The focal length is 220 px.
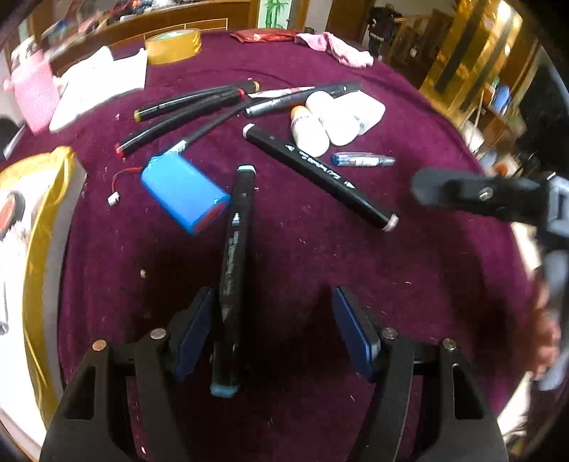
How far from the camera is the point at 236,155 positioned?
6.80 inches

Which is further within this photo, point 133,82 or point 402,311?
point 133,82

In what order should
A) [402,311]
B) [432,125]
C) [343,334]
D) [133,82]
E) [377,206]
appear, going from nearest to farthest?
[343,334] < [402,311] < [377,206] < [133,82] < [432,125]

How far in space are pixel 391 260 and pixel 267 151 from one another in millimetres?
131

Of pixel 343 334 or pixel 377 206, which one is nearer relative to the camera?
pixel 343 334

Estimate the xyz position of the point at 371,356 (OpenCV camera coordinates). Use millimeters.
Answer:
(35, 44, 64)

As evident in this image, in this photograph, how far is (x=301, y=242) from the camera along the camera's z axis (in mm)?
145

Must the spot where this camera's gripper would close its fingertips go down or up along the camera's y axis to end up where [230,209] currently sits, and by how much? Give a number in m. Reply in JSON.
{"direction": "up", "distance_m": 0.051}

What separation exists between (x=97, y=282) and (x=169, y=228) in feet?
0.220

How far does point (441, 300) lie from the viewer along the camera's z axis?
13.7 centimetres

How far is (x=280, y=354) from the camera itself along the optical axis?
11.2 centimetres

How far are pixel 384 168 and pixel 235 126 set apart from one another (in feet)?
0.497

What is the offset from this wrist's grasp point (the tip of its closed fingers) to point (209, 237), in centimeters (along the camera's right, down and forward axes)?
(-4.1, -3.2, 0.8)

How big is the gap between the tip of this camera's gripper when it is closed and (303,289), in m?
0.019

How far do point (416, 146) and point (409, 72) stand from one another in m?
3.057

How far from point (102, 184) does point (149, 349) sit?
0.159 m

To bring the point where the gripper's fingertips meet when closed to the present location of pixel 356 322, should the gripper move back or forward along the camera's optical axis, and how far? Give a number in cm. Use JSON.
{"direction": "back", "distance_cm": 5.1}

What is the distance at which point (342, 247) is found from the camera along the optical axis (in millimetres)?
147

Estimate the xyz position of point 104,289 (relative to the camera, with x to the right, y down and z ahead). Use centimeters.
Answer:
(-11.4, 3.7, 11.1)

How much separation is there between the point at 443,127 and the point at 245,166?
385mm

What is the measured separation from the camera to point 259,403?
0.097m

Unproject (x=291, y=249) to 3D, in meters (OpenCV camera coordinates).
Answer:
(0.012, 0.010, 0.142)

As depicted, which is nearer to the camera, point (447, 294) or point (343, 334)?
point (343, 334)

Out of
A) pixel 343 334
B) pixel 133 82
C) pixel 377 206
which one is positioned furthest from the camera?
pixel 133 82

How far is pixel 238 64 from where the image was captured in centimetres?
27.0

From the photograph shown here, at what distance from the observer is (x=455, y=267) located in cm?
15.2

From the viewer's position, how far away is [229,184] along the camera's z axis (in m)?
0.159
